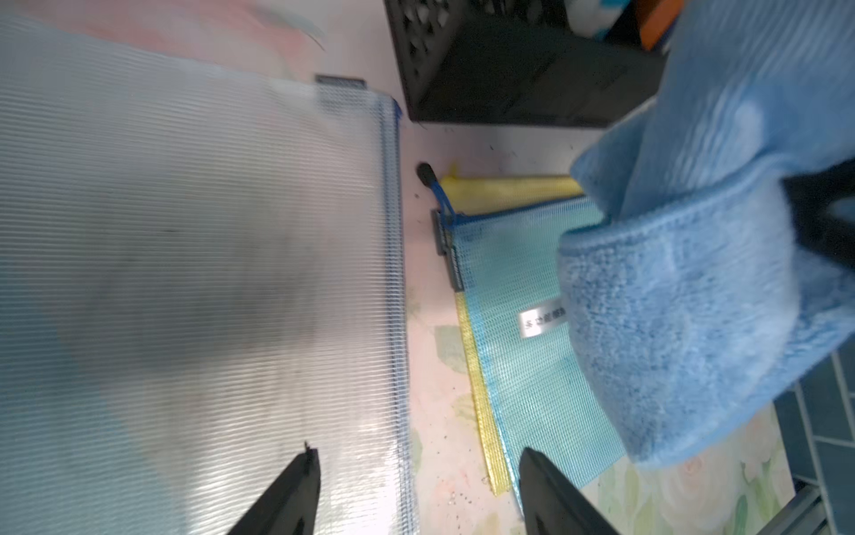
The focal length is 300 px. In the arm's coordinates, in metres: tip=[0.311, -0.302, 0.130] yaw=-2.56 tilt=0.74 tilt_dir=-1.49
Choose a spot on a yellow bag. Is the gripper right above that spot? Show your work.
Yellow bag: at (508, 190)
Spot straight below the gripper: (349, 394)
Offset right in the image: about 0.133 m
Offset up in the image: about 0.155 m
Image right, in the arm's axes = (cos(yaw), sin(yaw)) = (cos(-2.56), sin(-2.56)) = (-0.836, -0.549)
Image up, in the arm's axes = (-sin(yaw), cos(yaw)) = (0.549, -0.836)
Move = offset right * image right + offset up * image up = 0.133 * (-0.836, -0.549) + 0.155 * (0.549, -0.836) = (-0.026, -0.203) m
Goal = tip + move = (0.311, -0.302) + (-0.026, -0.203) = (0.285, -0.505) m
Length of the move = sqrt((-0.026)^2 + (-0.203)^2) = 0.205 m
Lined up (within 0.02 m)? 0.205 >= 0.02, so no
